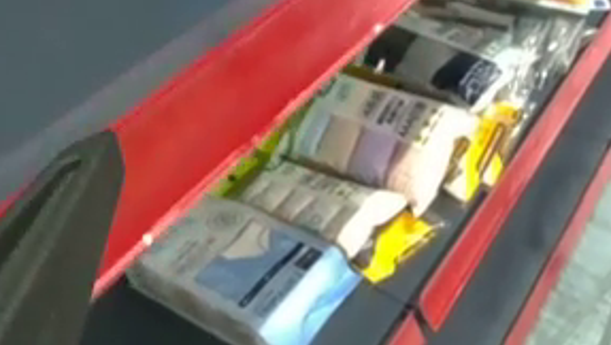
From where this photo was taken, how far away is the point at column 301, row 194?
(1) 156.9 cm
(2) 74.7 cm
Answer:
(2)
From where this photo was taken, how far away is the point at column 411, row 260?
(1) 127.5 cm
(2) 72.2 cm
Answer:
(2)
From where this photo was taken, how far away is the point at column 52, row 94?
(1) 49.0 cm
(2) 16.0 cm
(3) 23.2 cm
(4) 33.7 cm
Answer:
(3)
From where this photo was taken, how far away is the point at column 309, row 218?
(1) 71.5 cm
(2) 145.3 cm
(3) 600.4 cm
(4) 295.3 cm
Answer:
(1)
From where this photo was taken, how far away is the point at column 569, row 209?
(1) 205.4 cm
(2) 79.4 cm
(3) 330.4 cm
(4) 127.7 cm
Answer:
(4)
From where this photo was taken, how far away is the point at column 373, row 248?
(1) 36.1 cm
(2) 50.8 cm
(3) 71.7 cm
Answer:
(3)
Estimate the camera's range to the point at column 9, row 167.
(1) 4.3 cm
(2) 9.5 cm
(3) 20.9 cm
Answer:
(3)
